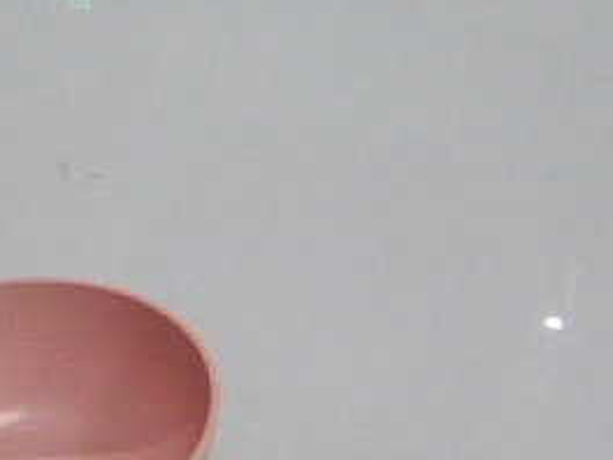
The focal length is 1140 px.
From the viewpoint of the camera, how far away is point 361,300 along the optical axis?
502 millimetres

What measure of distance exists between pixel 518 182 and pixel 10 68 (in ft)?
1.046

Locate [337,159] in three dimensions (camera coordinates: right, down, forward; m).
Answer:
(0.017, -0.038, 0.611)

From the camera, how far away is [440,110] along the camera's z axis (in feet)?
2.169

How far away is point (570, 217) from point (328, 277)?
131 millimetres

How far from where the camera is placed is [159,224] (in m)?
0.551

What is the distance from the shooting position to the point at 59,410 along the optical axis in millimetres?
408

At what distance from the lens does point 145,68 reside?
70.2 centimetres

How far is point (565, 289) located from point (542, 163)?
114mm

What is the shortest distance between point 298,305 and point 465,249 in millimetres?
92

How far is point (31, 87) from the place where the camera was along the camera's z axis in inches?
26.67

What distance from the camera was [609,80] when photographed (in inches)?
27.48

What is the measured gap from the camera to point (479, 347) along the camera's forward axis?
0.478 metres

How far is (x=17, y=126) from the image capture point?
63.4cm

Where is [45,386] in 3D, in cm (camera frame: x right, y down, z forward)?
(-9.5, 5.7, 40.8)

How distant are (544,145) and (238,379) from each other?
0.841 ft

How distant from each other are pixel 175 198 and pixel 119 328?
17.8 cm

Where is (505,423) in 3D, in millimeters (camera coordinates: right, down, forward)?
(75, 74, 438)
